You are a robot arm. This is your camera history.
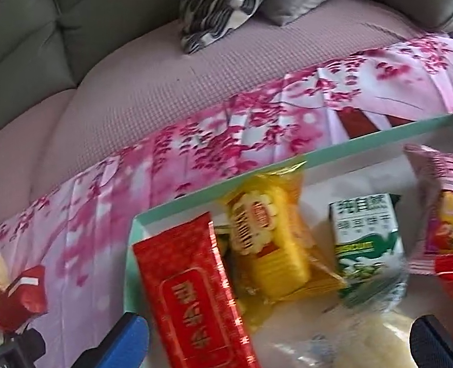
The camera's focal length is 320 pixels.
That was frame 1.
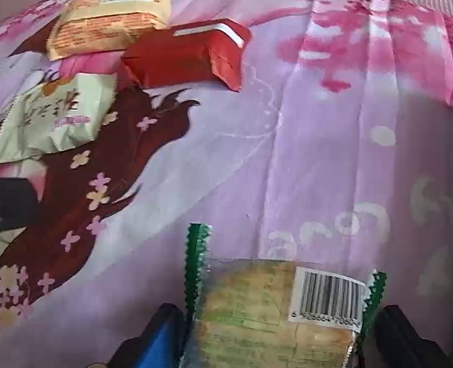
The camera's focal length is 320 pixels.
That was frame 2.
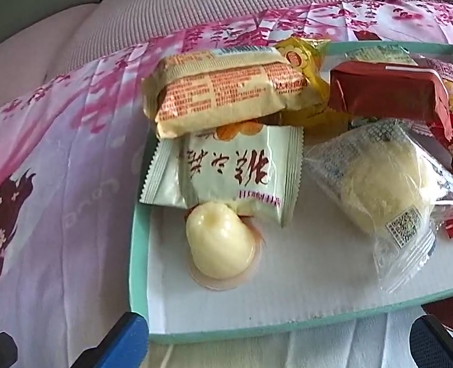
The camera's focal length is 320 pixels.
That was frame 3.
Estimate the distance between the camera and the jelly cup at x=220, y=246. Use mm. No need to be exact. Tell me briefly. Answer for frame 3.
The jelly cup at x=220, y=246 sits 159 mm from the camera.

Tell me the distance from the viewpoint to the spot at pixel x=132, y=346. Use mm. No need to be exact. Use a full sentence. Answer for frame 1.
From the look of it, the spot at pixel x=132, y=346 is 93 mm from the camera.

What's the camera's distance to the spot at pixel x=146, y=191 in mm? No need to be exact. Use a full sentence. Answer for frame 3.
From the lens, the spot at pixel x=146, y=191 is about 185 mm away.

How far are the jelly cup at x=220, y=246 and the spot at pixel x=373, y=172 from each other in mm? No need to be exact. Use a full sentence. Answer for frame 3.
As the crow flies, the jelly cup at x=220, y=246 to the spot at pixel x=373, y=172 is 87 mm.

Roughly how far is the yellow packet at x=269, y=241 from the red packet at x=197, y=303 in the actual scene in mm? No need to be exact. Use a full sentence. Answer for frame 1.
Taking depth into account, the yellow packet at x=269, y=241 and the red packet at x=197, y=303 are 57 mm apart.

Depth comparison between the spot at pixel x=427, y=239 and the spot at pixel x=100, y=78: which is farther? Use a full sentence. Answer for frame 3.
Of the spot at pixel x=427, y=239 and the spot at pixel x=100, y=78, the one sitting further away is the spot at pixel x=100, y=78.

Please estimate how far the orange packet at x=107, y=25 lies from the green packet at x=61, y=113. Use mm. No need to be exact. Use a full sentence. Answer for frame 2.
The orange packet at x=107, y=25 and the green packet at x=61, y=113 sit about 82 mm from each other.

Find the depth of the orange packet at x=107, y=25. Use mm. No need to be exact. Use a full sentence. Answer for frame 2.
The orange packet at x=107, y=25 is at a depth of 204 mm.

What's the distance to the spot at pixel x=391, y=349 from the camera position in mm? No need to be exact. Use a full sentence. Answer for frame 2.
The range from the camera to the spot at pixel x=391, y=349 is 82 mm.

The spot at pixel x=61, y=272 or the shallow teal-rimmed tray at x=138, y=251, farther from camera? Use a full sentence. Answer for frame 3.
When the spot at pixel x=61, y=272 and the shallow teal-rimmed tray at x=138, y=251 are compared by camera distance, the farther is the spot at pixel x=61, y=272.

